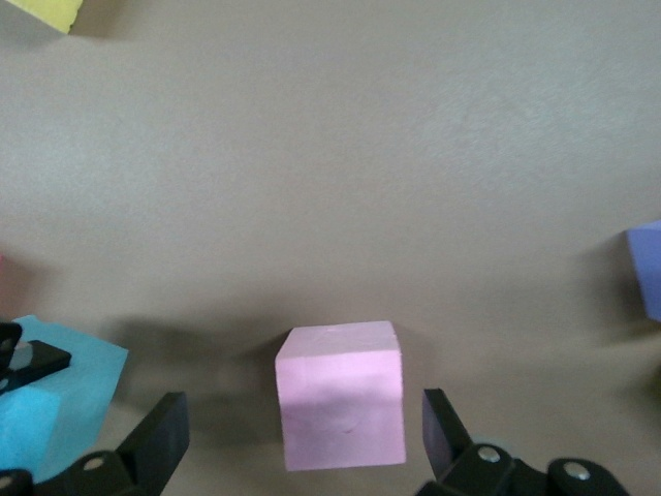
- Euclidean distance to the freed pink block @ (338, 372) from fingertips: 2.6 centimeters
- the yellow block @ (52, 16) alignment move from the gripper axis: left: 16.0 centimeters, up: 19.2 centimeters
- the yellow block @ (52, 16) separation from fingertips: 27.0 centimeters
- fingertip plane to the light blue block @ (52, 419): 1.5 centimeters
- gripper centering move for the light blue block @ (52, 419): left: 11.7 centimeters, down: 1.9 centimeters
